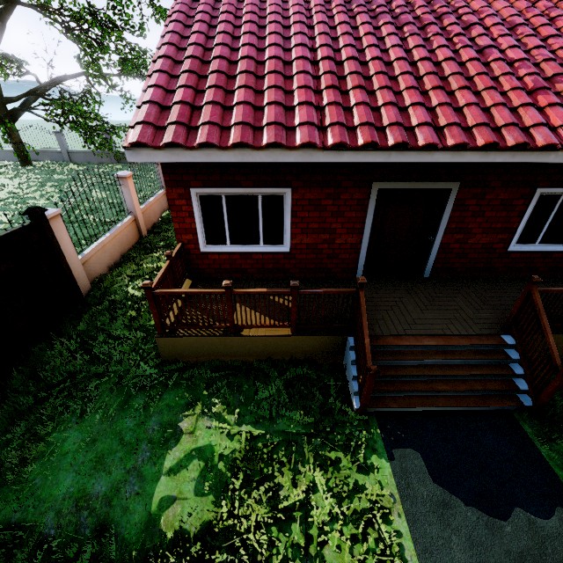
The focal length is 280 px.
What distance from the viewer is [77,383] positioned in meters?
5.07

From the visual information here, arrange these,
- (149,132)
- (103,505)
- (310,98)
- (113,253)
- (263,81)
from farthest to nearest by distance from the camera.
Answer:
(113,253) → (263,81) → (310,98) → (149,132) → (103,505)

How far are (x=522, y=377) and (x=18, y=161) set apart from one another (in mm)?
31795

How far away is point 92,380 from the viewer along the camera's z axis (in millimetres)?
5102

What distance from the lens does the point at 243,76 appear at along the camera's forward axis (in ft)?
17.6

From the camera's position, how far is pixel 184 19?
21.0 feet

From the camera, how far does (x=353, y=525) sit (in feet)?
11.5

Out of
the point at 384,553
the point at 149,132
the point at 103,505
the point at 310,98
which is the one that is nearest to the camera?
the point at 384,553

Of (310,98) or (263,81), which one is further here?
(263,81)

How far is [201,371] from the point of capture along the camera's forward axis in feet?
17.3

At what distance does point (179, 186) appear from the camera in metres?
5.59

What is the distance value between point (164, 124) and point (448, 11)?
7143mm

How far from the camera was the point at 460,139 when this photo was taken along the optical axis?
15.1 feet

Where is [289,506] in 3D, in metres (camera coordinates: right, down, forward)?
(0.11, 2.91, 3.64)

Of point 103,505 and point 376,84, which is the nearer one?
point 103,505

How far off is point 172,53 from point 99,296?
5.77 meters

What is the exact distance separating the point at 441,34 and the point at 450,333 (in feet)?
21.2

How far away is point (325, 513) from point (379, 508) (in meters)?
0.71

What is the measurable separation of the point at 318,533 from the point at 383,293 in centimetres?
436

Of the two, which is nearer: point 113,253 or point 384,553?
point 384,553

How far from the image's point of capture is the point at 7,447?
418cm

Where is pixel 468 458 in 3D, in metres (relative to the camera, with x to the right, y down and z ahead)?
(2.72, 2.58, 4.10)

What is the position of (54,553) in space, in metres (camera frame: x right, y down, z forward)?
(-2.65, 3.17, 3.28)
